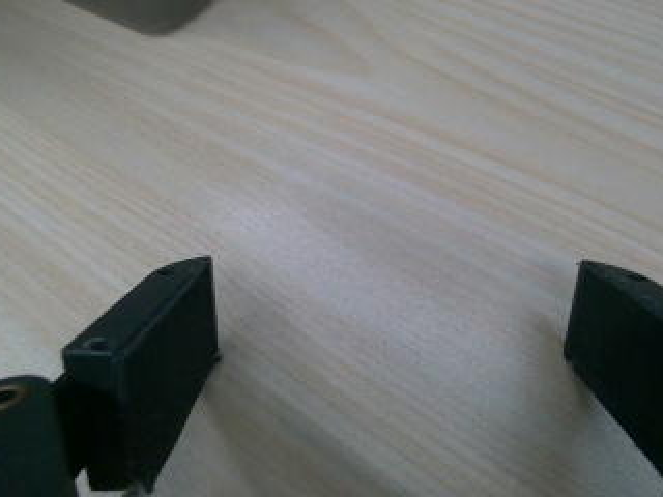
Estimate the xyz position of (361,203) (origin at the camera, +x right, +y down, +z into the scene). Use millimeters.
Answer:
(8, -12, 123)

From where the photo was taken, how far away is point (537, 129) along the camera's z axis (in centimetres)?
13.4

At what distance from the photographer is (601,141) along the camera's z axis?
13.1cm

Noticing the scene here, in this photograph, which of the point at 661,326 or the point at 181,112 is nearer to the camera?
the point at 661,326

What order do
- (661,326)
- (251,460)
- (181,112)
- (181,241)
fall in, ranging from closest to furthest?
(661,326) → (251,460) → (181,241) → (181,112)

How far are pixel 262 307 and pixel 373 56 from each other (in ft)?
0.310

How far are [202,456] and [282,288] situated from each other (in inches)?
1.59

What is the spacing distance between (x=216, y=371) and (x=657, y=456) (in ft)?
0.274

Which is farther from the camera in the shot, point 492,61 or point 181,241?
point 492,61

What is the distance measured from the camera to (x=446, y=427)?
95mm

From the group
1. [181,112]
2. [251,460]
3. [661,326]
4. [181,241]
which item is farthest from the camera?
[181,112]

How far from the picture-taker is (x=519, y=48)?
15.2 cm

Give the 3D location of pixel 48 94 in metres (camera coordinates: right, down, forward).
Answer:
(-0.090, -0.049, 0.145)

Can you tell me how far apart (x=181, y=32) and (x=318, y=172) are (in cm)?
7.9

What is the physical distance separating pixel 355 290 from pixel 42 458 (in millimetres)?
74

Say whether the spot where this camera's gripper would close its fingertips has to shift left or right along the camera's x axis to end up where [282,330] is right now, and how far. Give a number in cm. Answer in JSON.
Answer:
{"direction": "left", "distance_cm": 2.4}

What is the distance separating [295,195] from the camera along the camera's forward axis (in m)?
0.124

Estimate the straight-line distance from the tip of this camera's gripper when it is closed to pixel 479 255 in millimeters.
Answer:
26

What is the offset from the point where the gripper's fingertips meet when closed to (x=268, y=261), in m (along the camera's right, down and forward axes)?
(-0.029, -0.003, 0.003)

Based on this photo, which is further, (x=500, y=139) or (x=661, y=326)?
(x=500, y=139)

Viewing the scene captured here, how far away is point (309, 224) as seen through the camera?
0.120m

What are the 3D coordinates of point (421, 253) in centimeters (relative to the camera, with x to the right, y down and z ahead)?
(2.3, 0.1, 11.5)

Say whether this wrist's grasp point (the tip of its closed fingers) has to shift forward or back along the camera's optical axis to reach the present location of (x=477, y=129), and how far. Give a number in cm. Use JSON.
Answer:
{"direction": "forward", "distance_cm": 2.3}

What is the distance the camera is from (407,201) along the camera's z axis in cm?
12.3

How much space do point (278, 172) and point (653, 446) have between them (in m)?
0.103

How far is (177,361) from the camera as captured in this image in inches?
2.84

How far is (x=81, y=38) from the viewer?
0.158 meters
